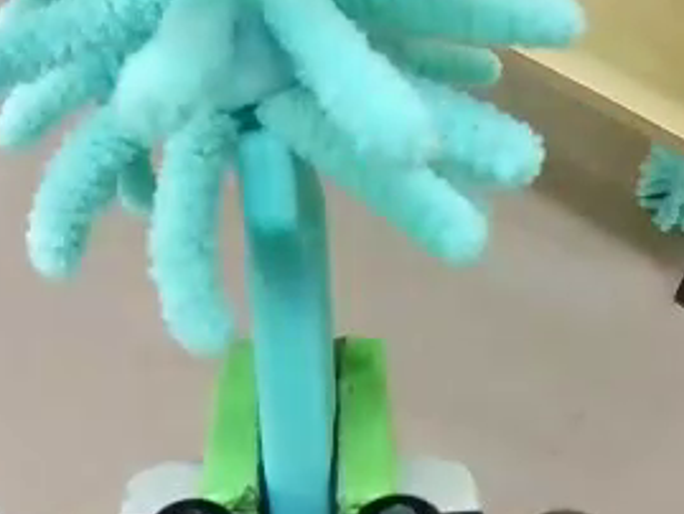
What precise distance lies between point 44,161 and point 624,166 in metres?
0.454

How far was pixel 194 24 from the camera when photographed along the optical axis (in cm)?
8.6

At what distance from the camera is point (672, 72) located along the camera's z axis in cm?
48.9

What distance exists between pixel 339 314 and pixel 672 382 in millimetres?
228

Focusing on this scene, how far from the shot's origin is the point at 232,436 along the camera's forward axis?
0.393ft

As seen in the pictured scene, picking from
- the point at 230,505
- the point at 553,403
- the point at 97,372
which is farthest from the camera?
the point at 97,372

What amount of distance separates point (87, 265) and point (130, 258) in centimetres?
3.4

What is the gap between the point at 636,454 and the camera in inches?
21.91

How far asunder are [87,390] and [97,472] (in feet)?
0.199

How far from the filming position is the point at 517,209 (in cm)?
64.6

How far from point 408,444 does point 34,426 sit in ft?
0.851

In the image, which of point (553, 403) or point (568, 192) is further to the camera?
point (568, 192)

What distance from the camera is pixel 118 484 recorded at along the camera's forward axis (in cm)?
59.2

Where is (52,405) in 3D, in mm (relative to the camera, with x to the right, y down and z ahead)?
(-203, 108, 624)

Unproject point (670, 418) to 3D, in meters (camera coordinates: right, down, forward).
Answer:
(0.211, 0.107, 0.564)

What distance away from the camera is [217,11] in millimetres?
87

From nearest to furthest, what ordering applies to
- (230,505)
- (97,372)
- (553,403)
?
(230,505) < (553,403) < (97,372)

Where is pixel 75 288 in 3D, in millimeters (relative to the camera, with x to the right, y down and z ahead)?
(-197, 26, 664)

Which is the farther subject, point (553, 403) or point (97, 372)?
point (97, 372)

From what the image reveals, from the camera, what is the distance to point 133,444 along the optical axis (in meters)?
0.604

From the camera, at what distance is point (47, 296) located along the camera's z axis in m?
0.663

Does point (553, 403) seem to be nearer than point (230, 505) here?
No

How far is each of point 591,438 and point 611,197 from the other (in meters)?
0.177
